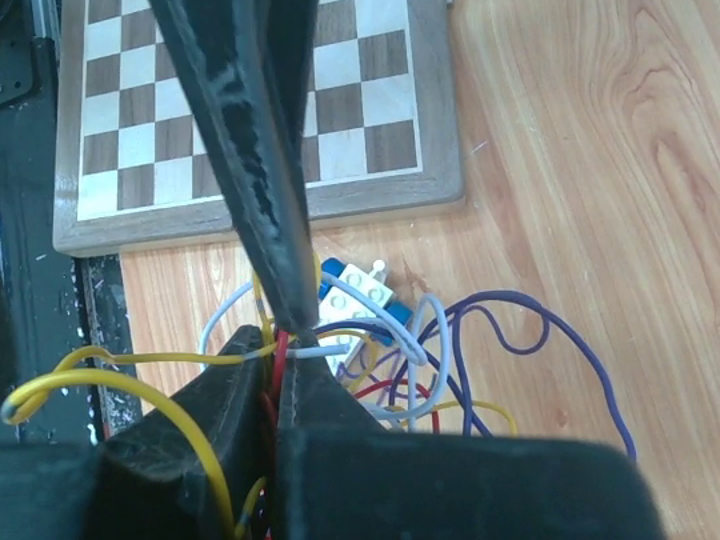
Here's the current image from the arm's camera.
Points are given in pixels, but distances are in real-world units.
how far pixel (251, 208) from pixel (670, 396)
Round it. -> 32 centimeters
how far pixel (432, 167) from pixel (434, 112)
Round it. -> 3 centimeters
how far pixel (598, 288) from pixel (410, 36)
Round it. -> 19 centimeters
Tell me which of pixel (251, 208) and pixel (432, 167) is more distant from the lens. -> pixel (432, 167)
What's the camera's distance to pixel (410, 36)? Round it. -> 36 centimeters
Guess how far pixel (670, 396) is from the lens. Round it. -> 33 centimeters
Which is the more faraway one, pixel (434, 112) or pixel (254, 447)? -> pixel (434, 112)
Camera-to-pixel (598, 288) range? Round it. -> 34 centimeters
